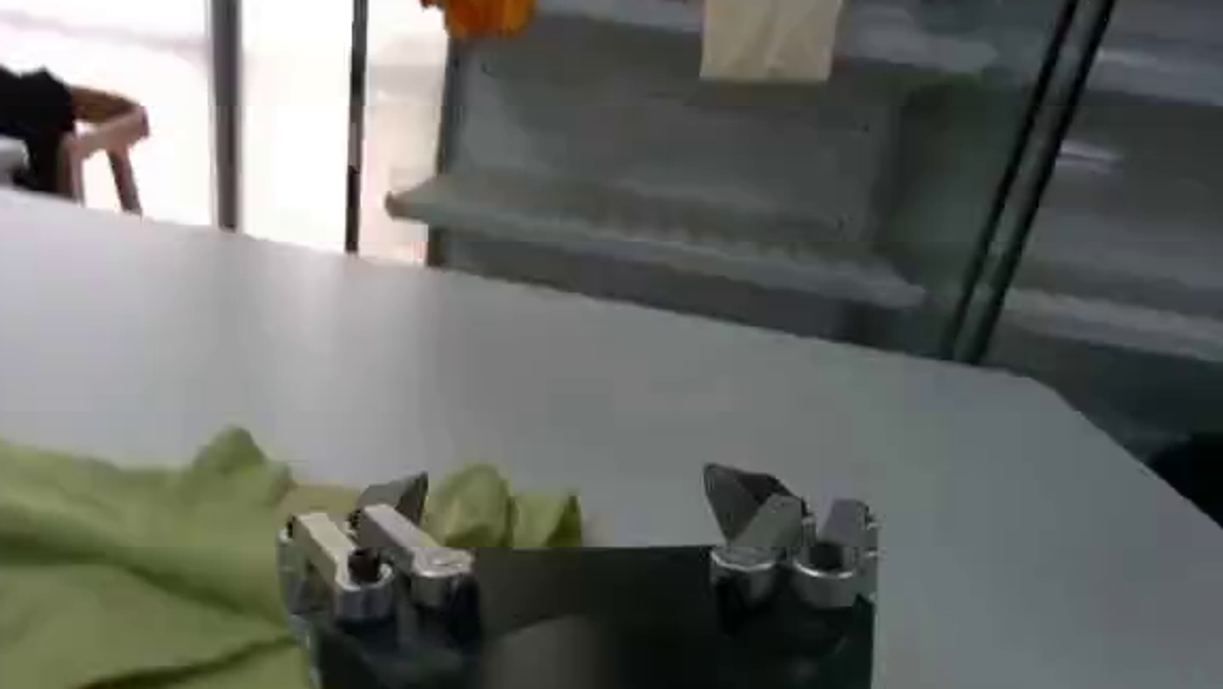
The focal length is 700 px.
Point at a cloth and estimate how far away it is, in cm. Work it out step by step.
Location: (770, 7)
Endpoints: (705, 22), (836, 26)
Span in the image = sqrt((836 - 705)^2 + (26 - 22)^2) = 131 px
Actual span ≈ 18.7 cm
Distance = focal length * actual span / span in the image = 700 * 18.7 / 131 = 99.9 cm
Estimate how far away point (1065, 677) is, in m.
0.279
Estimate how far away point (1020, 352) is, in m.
1.329
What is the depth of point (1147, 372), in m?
1.319
